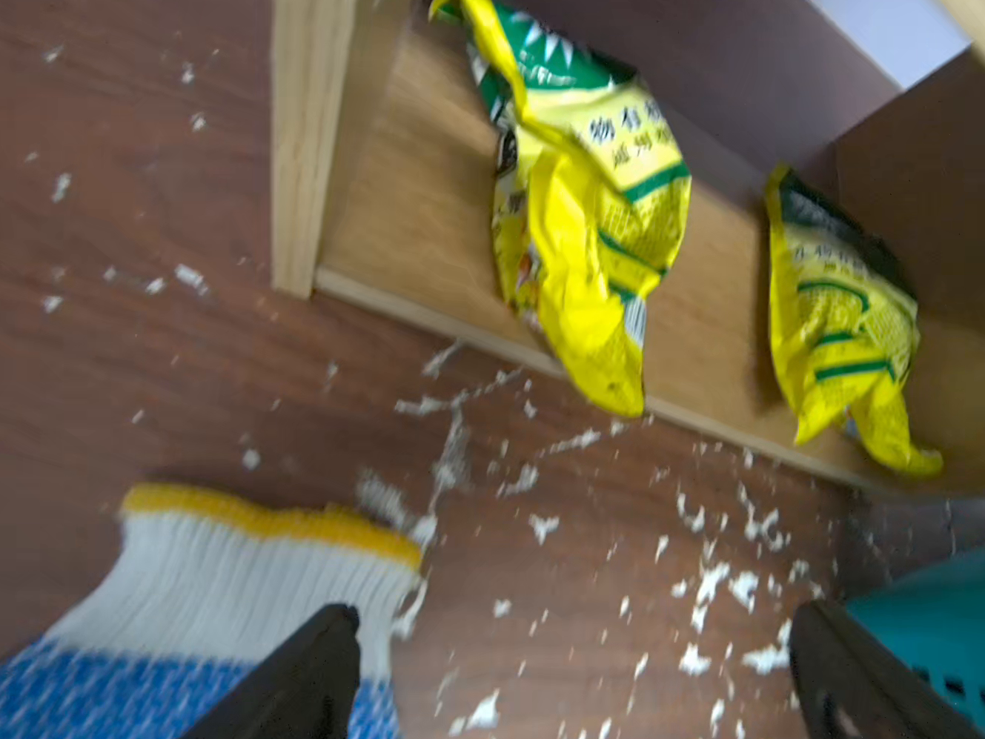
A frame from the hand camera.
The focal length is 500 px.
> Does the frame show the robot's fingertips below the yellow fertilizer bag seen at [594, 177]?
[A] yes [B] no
[A] yes
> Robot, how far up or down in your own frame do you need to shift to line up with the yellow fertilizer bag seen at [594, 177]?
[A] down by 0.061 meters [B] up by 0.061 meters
[B] up by 0.061 meters
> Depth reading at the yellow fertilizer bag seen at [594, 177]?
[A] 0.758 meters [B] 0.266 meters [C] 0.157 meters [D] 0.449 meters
[C] 0.157 meters
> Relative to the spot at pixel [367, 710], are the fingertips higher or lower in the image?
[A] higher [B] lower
[A] higher
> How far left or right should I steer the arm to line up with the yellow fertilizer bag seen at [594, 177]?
Right by 0.009 meters.
